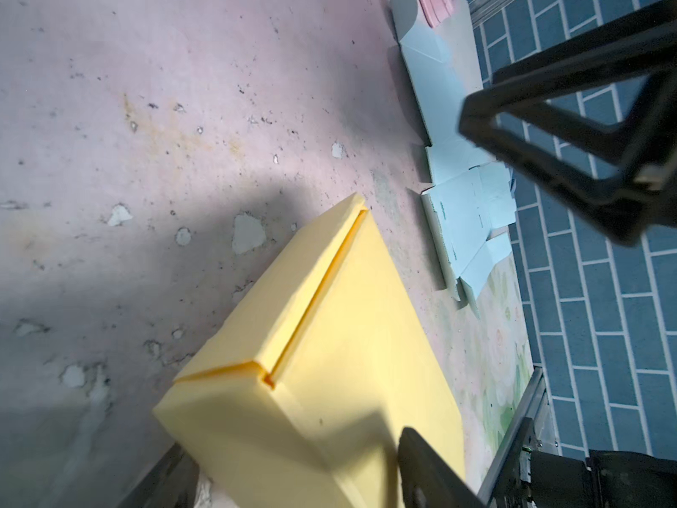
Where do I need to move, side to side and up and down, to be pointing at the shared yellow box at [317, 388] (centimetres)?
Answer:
right by 1 centimeter, then up by 3 centimeters
